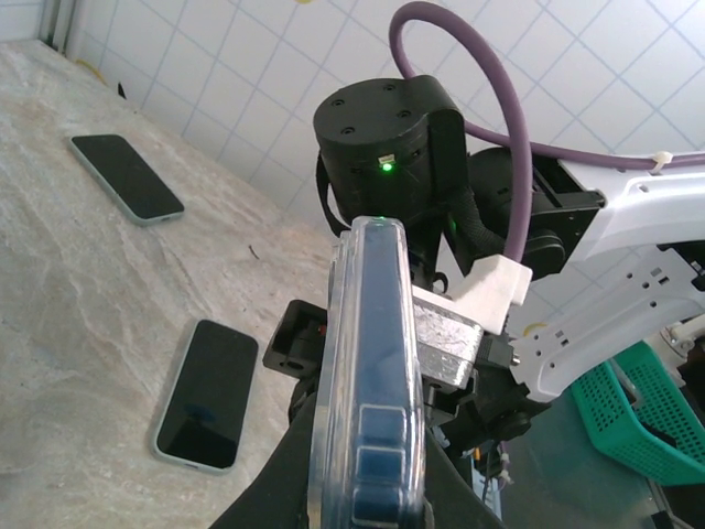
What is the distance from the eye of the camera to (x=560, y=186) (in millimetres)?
268

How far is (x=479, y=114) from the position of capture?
2.137 feet

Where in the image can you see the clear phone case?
(369,364)

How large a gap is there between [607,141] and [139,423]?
0.707m

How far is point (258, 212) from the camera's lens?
658 mm

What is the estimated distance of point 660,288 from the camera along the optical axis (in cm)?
38.8

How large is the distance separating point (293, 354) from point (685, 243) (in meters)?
0.381

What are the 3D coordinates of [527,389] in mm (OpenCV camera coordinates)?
(187, 131, 458)

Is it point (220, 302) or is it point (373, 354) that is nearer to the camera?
point (373, 354)

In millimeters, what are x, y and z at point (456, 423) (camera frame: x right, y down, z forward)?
(127, 190, 520)

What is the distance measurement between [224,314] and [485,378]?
0.997ft

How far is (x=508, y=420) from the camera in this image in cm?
47.6

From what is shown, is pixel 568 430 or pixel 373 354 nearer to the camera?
pixel 373 354

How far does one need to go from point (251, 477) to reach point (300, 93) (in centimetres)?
54.4

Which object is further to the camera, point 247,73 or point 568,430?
point 568,430

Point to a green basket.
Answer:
(650,418)

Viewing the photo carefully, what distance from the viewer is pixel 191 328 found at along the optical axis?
45.1 centimetres

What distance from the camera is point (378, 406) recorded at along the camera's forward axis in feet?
0.205

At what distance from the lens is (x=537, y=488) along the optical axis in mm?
603
